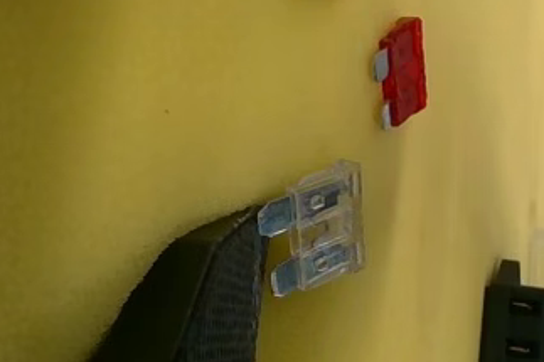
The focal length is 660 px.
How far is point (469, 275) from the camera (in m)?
0.213
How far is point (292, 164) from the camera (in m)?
0.103
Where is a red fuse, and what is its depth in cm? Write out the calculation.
Pixel: (401, 71)
Edges: (395, 23), (403, 124)
Apparent size = sqrt((403 - 395)^2 + (124 - 23)^2) = 101 px
Actual size ≈ 2.0 cm
Depth = focal length * actual size / apparent size = 660 * 2.0 / 101 = 13.1 cm
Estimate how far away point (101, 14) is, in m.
0.066
